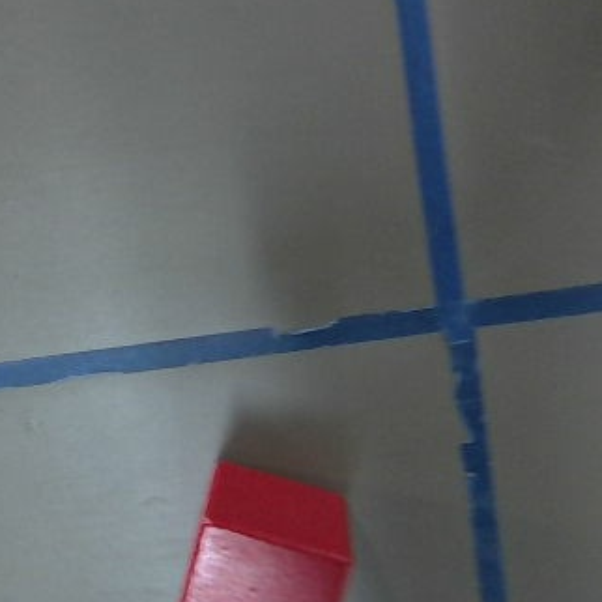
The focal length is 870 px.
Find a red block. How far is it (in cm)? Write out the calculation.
Pixel: (272, 559)
Endpoints: (192, 554), (342, 595)
Size in pixels = √((342 - 192)² + (595 - 554)²) = 156 px
Real size ≈ 4.5 cm
Depth = focal length × real size / size in pixels = 870 × 4.5 / 156 = 25.1 cm
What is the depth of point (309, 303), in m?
0.28
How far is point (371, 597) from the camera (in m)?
0.30
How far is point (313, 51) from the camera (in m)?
0.26
